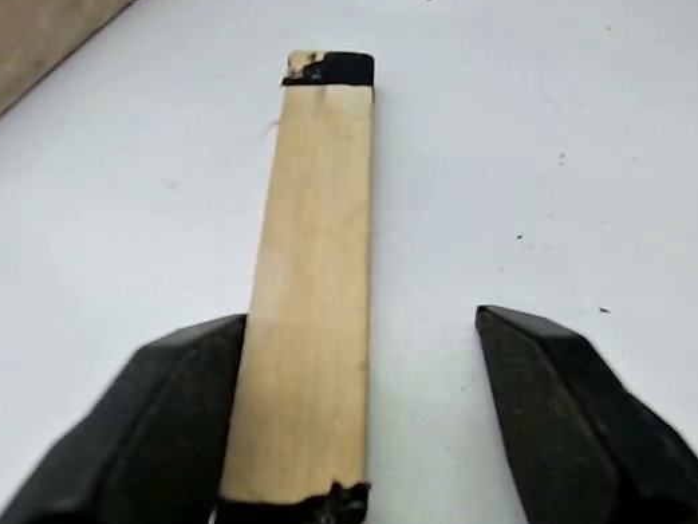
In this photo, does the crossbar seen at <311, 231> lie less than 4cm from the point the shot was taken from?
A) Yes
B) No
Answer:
B
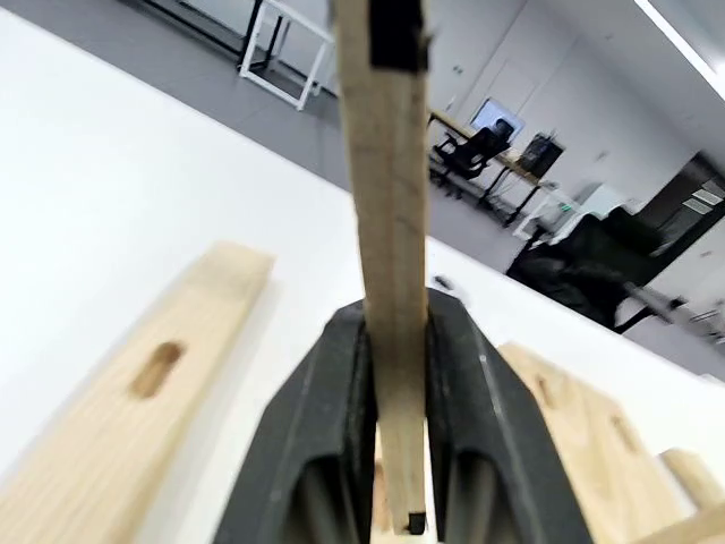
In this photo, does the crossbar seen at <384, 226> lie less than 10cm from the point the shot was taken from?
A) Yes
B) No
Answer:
A
